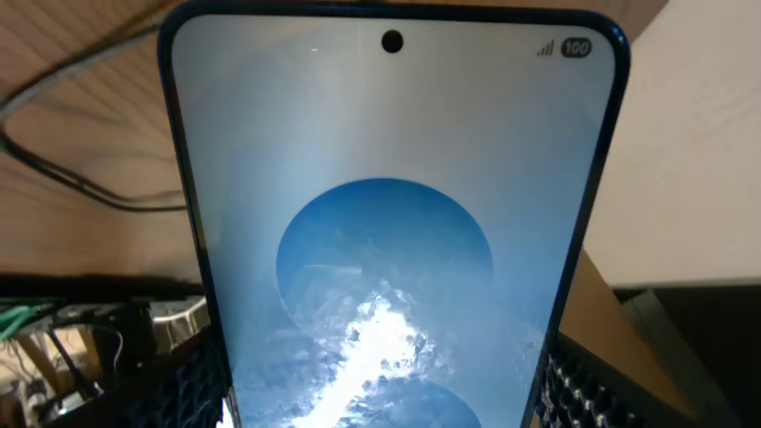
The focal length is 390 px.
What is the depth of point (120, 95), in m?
0.22
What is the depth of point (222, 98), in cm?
6.7
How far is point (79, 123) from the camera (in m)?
0.22
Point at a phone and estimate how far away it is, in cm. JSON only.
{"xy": [392, 130], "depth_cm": 6.8}
